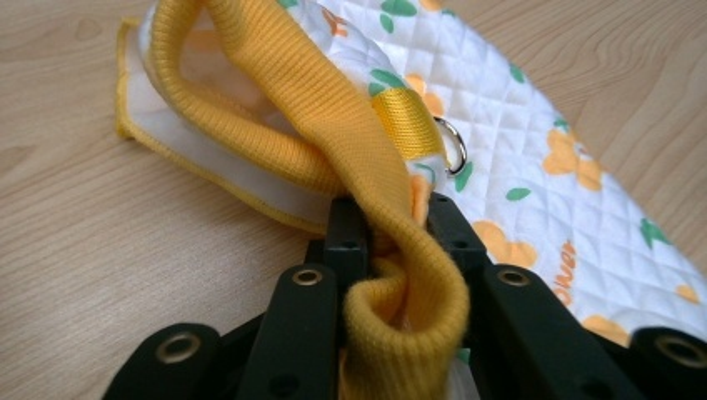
Prompt: Depth estimate for the spot at (617, 77), please.
Response: 20.5 cm.

Prompt: Locate a quilted cloth and estimate the distance from the camera (cm).
Response: (534, 159), 12.7 cm

Prompt: How far away from the viewer does the spot at (602, 29) sit?
Response: 22.6 cm.

